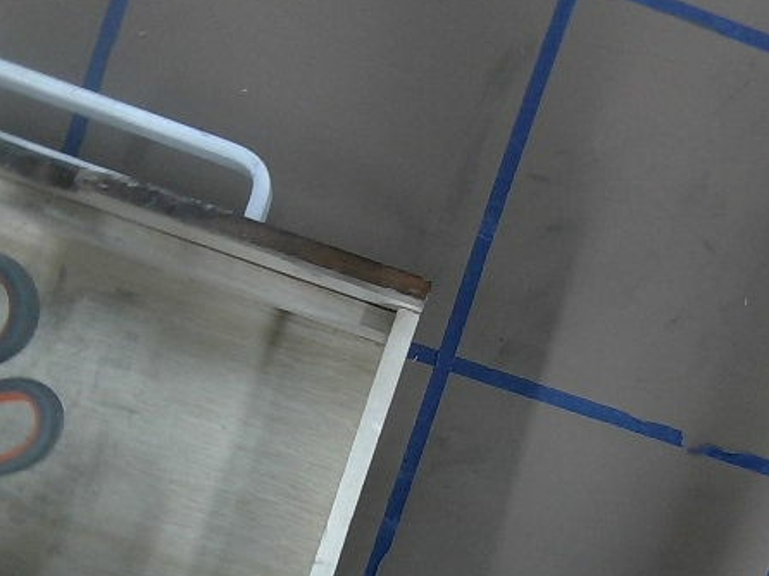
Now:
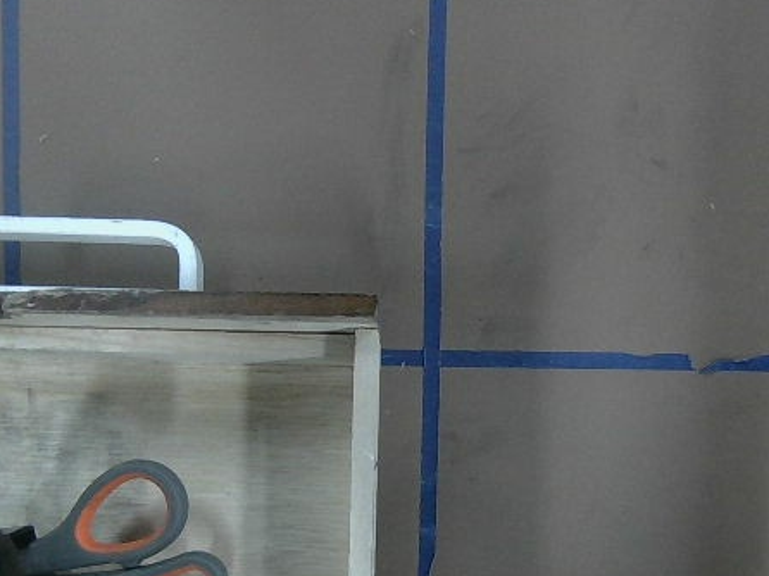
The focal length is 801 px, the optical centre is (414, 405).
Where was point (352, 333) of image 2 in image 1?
[394, 311]
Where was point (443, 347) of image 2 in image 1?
[459, 354]
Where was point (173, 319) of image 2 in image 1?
[231, 244]
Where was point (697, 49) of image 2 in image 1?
out of view
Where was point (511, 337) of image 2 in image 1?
[524, 364]
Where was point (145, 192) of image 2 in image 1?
[222, 118]
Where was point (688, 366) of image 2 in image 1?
[679, 442]
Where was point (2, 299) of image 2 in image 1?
[75, 171]
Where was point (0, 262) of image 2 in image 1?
[60, 140]
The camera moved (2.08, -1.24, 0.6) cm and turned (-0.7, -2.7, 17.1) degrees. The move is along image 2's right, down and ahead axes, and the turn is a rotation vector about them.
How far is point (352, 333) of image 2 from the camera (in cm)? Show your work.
Match in image 1: (394, 311)
Lens distortion: small
With the camera's turn undone = (394, 311) rotated by (0.7, 2.7, -17.1) degrees = (403, 306)
Parallax in x = 403 - 352 = 51 px
Pixels from centre = 403 - 414 = -11 px
Depth = (focal length * move right - pixels from centre * move ahead) / parallax = (801 * 2.08 - (-11) * 0.6) / 51 = (1666.08 - (-6.6)) / 51 = 1672.68 / 51 = 32.8 cm
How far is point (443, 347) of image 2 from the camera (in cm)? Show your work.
Match in image 1: (459, 354)
Lens distortion: small
With the camera's turn undone = (459, 354) rotated by (0.7, 2.7, -17.1) degrees = (478, 327)
Parallax in x = 478 - 443 = 35 px
Pixels from centre = 478 - 414 = 64 px
Depth = (focal length * move right - pixels from centre * move ahead) / parallax = (801 * 2.08 - 64 * 0.6) / 35 = (1666.08 - 38.4) / 35 = 1627.68 / 35 = 46.5 cm
